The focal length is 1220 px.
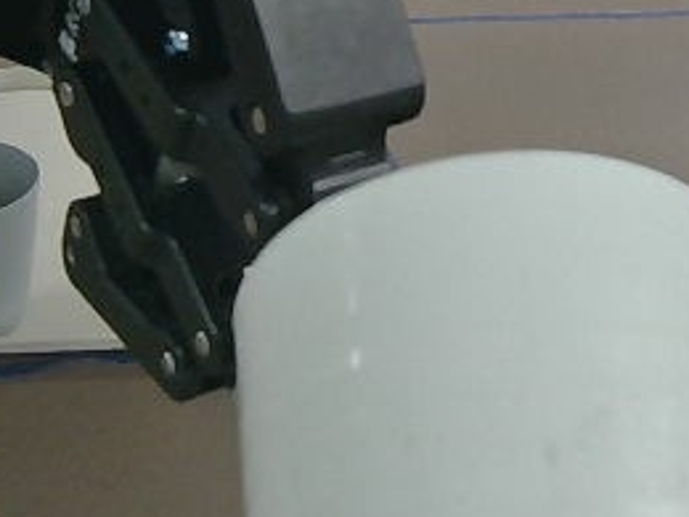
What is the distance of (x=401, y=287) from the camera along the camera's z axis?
0.440 feet

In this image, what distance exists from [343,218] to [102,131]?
11.8cm

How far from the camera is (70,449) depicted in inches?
23.51

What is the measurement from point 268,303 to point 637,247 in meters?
0.044

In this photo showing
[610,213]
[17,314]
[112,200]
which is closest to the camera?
[610,213]

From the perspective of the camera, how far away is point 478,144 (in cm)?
86.4

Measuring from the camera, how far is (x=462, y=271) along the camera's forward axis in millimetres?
132

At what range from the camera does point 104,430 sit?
0.608 m

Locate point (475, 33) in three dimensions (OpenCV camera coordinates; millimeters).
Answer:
(111, -191, 1024)

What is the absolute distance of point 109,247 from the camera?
0.856 feet

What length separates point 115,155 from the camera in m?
0.245

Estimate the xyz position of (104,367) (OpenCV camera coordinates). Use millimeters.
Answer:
(-121, 54, 646)

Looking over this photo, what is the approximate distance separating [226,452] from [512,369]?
1.603 feet

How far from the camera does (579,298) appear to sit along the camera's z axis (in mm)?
130

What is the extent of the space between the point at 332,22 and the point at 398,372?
84 millimetres

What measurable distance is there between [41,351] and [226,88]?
0.466m

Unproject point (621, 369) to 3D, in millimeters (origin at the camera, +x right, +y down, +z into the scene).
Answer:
(29, 12, 128)

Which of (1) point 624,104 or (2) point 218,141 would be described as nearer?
(2) point 218,141

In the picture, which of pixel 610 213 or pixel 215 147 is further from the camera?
pixel 215 147

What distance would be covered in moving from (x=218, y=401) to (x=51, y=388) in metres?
0.082

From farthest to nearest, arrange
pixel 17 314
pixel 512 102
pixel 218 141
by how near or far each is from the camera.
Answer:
pixel 512 102 → pixel 17 314 → pixel 218 141

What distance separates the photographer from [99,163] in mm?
256
